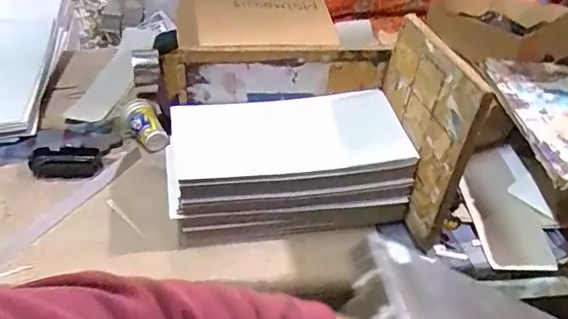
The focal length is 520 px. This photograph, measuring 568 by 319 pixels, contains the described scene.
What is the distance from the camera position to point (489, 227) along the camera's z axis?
0.903 m

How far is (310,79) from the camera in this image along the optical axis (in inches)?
34.86

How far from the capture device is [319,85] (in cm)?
88.8

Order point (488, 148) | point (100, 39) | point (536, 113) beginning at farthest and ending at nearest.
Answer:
point (100, 39), point (488, 148), point (536, 113)

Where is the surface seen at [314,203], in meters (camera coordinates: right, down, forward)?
(0.047, 0.067, 0.810)

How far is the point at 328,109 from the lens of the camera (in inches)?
35.00

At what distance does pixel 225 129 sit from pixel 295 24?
30.4 cm

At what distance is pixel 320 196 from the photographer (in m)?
0.806

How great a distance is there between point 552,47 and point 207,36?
0.740 meters

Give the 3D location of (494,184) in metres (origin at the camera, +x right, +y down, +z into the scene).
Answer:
(0.389, 0.046, 0.967)

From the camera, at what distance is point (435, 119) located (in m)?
0.762

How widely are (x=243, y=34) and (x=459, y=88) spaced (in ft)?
1.691

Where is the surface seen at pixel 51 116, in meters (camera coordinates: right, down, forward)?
(-0.446, -0.082, 1.011)

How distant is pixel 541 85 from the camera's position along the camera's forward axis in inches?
39.48

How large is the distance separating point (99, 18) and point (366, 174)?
206.8 cm

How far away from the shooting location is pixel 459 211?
0.883 m

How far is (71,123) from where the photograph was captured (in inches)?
39.78

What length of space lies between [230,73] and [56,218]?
14.22 inches

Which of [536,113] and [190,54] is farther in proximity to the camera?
[536,113]

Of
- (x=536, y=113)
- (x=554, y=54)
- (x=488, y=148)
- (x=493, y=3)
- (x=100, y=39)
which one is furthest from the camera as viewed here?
(x=100, y=39)

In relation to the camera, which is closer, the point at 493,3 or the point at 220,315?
the point at 220,315

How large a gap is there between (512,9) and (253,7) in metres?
0.871

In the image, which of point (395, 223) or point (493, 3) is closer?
point (395, 223)
